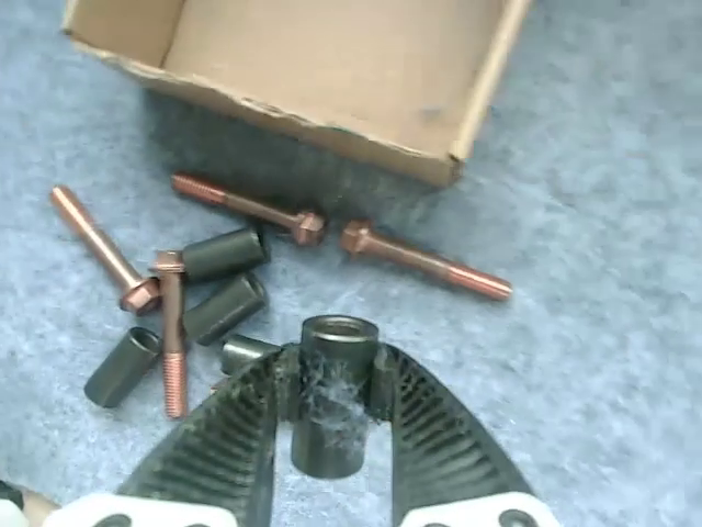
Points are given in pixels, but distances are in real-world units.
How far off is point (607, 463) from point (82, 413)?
235 millimetres

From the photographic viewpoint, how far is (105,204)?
0.762ft

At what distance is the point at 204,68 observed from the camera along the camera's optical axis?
22.3cm

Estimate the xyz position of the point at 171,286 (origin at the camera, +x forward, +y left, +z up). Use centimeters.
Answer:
(21.7, 8.4, -1.0)

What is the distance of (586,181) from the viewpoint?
205mm

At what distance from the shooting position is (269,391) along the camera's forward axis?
10.7 cm

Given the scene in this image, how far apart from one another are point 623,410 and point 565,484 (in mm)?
39

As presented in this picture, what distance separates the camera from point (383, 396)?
0.116m

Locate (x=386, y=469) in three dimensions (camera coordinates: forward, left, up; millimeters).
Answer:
(215, -10, -89)

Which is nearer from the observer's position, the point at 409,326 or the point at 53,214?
the point at 409,326

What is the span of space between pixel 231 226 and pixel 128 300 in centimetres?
5.4

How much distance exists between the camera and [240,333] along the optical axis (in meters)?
0.224

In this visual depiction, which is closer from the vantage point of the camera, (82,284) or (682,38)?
(682,38)

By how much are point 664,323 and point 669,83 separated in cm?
9.7

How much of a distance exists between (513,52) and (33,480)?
0.969ft

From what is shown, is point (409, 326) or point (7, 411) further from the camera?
point (7, 411)

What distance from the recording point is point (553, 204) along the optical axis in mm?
207

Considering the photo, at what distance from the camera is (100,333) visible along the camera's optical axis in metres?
0.233

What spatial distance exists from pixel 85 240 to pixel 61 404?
0.260 ft

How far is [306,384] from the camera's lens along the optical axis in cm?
11.6

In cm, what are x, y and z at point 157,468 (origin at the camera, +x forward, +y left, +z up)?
(8.2, 3.4, -3.4)
